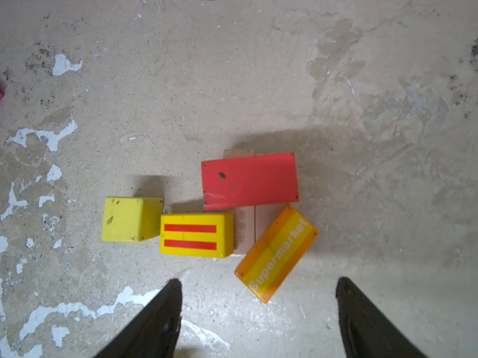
which direction does the yellow cube at 130,215 need to be dragged to reach the red block at 257,180, right or left? Return JSON.
Answer:
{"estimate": "right"}
To increase the distance from the red block at 257,180, which vertical direction in the image should the gripper take? Return JSON.
Answer:
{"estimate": "down"}
